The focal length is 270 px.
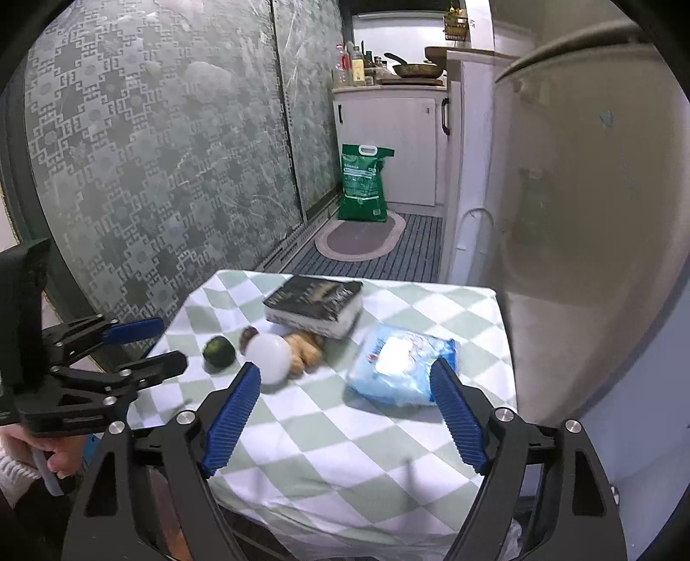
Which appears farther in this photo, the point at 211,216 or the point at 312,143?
the point at 312,143

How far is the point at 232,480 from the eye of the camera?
129 mm

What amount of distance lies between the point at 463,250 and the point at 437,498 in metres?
0.508

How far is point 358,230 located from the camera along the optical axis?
1.318 meters

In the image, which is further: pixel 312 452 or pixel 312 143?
pixel 312 143

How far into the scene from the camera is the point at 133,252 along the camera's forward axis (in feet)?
1.478

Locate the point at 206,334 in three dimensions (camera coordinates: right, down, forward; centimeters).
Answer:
(-13.8, 4.3, 23.6)

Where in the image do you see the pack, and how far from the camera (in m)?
(401, 367), 0.166 m

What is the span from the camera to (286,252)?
1054 mm

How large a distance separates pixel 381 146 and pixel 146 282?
1.233m

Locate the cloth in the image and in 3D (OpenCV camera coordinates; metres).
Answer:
[345, 453], at (0.001, 0.097, 0.137)

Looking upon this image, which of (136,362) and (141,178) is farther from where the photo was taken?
(141,178)

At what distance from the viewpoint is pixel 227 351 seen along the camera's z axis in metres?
0.206

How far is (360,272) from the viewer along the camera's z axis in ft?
3.458

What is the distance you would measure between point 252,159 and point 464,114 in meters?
0.669

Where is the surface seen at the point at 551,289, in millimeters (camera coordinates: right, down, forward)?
(127, -1, 127)

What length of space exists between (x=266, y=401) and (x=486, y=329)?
0.182 meters

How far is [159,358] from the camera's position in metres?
0.139

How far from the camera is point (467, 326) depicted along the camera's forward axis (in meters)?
0.202
